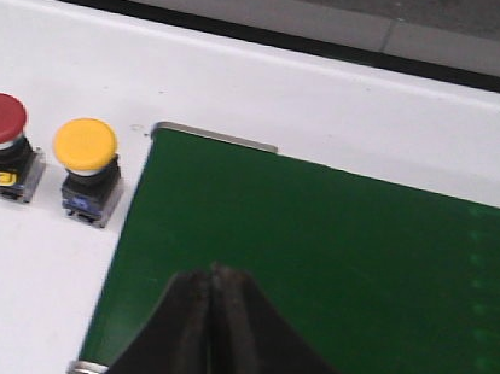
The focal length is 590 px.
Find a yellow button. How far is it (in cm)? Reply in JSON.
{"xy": [83, 141], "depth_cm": 35.6}
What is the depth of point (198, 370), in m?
0.09
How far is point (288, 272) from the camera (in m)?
0.33
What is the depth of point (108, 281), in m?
0.32
